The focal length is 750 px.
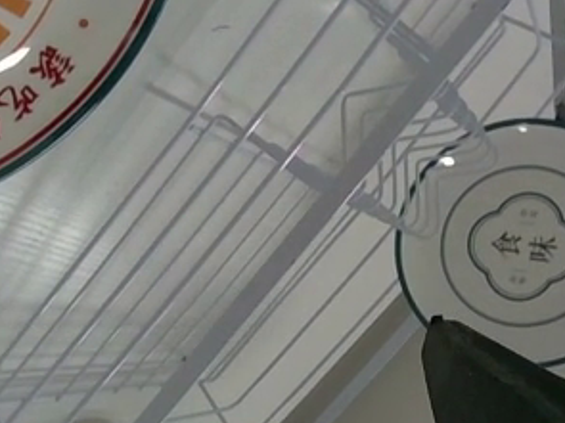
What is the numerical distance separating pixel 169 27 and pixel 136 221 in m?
0.125

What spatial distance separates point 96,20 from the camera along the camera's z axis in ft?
0.942

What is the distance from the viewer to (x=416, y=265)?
1.874ft

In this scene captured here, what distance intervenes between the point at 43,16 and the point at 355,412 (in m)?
1.003

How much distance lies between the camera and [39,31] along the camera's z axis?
0.278 metres

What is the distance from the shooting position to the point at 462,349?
12.5 centimetres

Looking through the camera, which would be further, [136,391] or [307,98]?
[136,391]

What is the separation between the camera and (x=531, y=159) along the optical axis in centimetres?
55.8

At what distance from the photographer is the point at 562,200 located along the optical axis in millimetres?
555

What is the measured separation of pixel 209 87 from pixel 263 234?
0.620ft

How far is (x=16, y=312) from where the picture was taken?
398mm

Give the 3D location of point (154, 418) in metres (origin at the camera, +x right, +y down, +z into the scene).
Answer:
(-0.054, 0.087, 0.311)

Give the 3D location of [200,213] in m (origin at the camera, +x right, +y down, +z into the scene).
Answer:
(-0.052, 0.001, 0.468)

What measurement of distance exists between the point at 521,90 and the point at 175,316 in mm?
442

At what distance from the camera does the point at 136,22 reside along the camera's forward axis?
0.294 meters

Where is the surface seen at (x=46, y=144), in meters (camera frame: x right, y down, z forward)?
(-0.095, -0.027, 0.297)

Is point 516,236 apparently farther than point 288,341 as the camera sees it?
No

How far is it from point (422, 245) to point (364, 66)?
154mm

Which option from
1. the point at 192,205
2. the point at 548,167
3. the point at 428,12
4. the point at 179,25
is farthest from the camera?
the point at 548,167

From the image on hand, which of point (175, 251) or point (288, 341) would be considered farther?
point (288, 341)

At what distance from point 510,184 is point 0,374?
0.377 m

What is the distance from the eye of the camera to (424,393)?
3.773 ft

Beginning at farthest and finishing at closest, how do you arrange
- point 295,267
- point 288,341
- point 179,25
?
point 288,341 → point 295,267 → point 179,25
